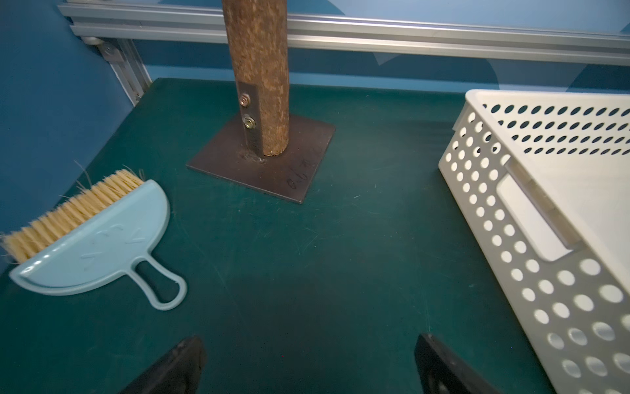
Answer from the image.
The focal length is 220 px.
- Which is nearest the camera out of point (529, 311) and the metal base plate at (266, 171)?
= point (529, 311)
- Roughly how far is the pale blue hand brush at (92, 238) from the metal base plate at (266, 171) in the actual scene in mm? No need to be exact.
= 161
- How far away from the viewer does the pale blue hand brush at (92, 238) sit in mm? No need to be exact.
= 186
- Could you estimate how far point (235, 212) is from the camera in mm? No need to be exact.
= 218
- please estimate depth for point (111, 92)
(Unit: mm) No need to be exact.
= 351
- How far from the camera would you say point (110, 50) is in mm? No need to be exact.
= 324
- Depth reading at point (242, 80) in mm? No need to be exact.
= 195
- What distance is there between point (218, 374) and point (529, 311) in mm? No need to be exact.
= 221
